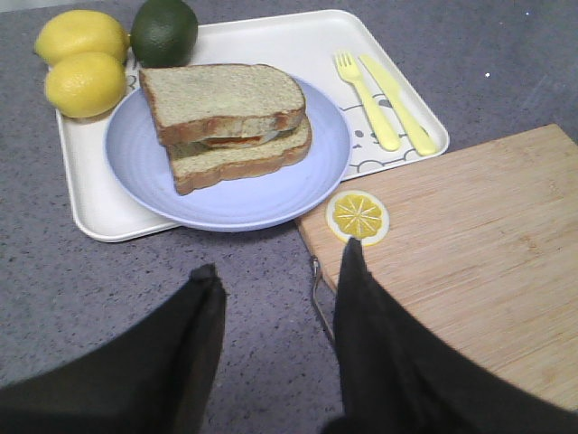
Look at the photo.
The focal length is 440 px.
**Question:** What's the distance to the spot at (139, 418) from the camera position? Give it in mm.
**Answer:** 61 mm

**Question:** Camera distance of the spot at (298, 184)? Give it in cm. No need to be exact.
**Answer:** 40 cm

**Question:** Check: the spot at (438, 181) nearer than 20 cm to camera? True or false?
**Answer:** false

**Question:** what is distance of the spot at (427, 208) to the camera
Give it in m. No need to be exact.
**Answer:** 0.41 m

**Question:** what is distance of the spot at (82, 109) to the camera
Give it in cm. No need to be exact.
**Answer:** 42 cm

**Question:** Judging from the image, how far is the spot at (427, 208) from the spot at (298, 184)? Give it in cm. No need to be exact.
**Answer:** 12 cm

